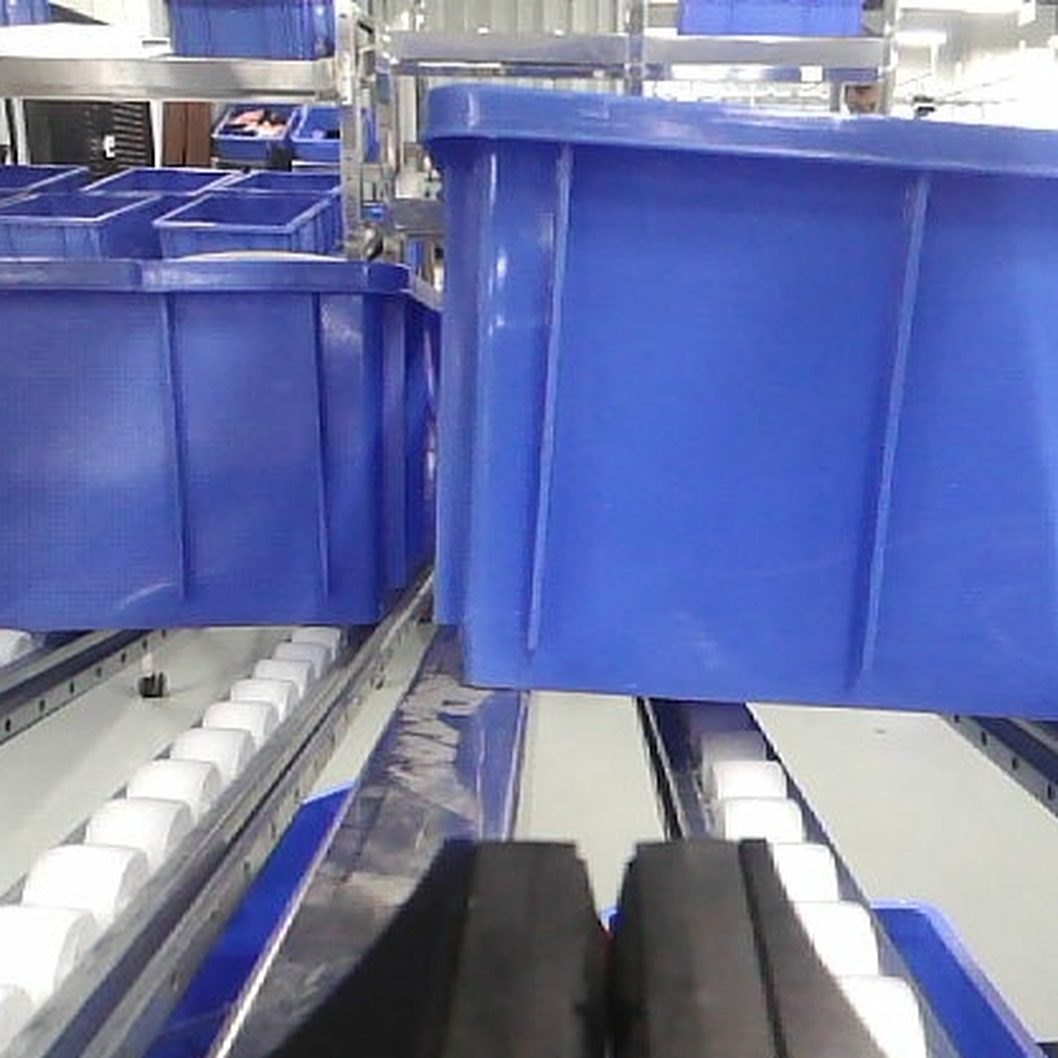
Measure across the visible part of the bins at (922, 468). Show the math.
True size ≈ 17.1 cm
Opposite edges: (911, 708), (940, 125)
Size in pixels = sqrt((940 - 911)^2 + (708 - 125)^2) = 584 px
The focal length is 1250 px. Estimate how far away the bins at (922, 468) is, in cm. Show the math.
Depth = focal length * true size / size in pixels = 1250 * 17.1 / 584 = 36.6 cm
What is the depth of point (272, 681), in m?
0.57
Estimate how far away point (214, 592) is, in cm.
58.8
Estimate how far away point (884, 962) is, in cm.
32.2
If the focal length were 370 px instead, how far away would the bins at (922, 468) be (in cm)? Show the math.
Depth = focal length * true size / size in pixels = 370 * 17.1 / 584 = 10.8 cm
